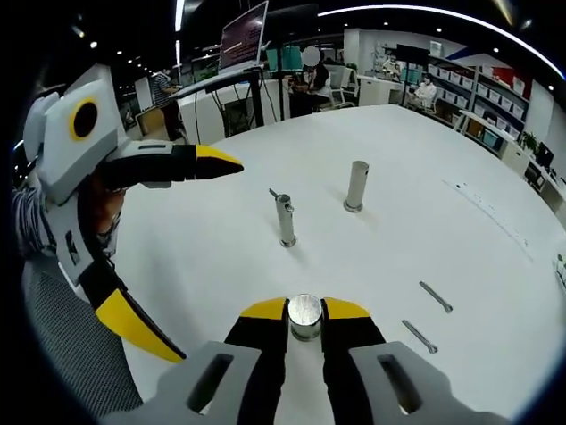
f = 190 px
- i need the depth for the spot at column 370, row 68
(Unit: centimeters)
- 392.1 cm.
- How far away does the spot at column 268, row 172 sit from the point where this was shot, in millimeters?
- 315 mm.
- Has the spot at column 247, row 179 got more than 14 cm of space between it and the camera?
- Yes.
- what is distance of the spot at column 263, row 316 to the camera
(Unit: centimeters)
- 8.6 cm.
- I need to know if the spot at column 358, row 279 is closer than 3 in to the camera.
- No.
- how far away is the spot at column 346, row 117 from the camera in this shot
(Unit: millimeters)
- 527 mm.
